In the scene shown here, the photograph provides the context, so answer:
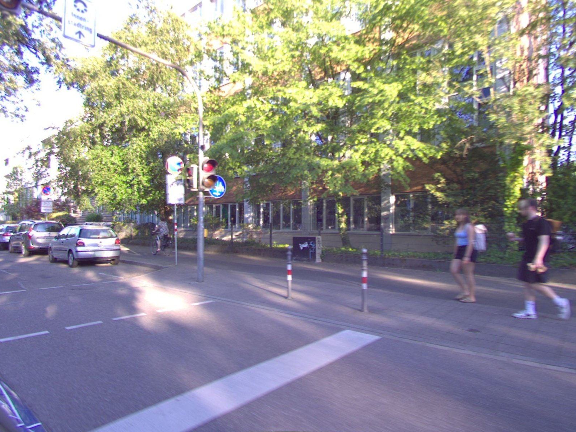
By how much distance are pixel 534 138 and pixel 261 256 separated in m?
10.5

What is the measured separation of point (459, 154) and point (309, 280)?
215 inches

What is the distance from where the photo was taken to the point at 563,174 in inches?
401

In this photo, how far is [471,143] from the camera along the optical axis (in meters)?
11.3

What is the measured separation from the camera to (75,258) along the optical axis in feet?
40.5

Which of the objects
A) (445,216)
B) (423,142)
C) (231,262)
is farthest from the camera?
(231,262)

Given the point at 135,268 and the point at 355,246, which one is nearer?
the point at 135,268

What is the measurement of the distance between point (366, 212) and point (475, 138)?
6.14m

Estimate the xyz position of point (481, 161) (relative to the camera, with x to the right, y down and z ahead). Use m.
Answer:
(5.84, -1.61, 10.82)

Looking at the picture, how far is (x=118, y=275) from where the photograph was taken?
13.3m

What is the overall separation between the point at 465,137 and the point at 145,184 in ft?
50.9

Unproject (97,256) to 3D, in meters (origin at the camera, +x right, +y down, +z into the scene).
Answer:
(-6.74, 1.40, 12.76)

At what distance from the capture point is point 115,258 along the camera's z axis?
1319cm

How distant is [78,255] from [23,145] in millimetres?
67813

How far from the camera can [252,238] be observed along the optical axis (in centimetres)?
1773

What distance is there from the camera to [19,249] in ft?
55.1

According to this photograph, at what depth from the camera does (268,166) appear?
504 inches

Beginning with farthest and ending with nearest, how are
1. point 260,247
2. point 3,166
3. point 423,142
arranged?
point 3,166 > point 260,247 > point 423,142

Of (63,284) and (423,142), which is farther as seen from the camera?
(423,142)

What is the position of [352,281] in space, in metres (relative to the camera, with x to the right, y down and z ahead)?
(1.86, 1.84, 10.33)

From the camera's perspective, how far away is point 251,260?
1546 centimetres

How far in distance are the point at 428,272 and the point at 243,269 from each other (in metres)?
6.73
